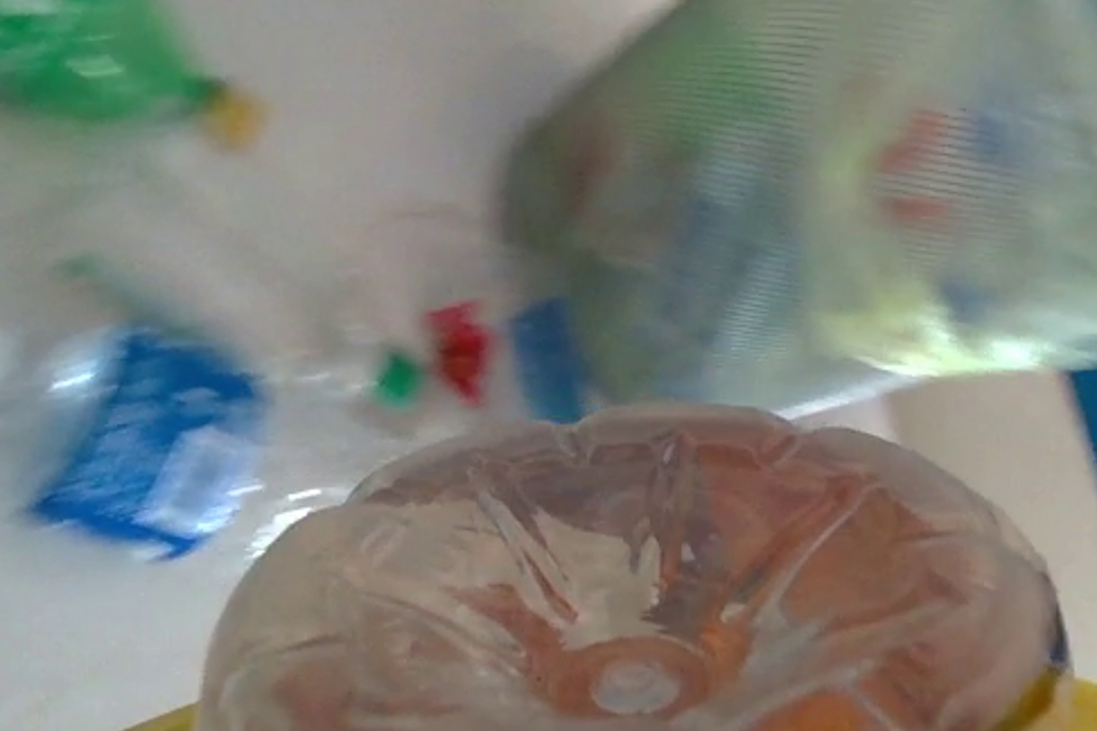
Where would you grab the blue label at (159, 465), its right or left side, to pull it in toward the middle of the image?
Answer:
right
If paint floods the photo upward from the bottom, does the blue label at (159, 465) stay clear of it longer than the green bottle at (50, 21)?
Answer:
no
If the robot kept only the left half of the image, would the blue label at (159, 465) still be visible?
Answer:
yes
